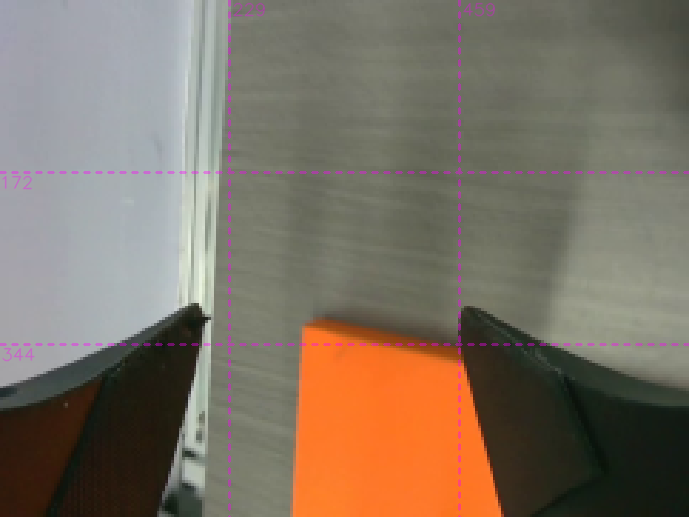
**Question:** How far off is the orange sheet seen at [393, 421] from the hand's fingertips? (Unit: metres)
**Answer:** 0.105 meters.

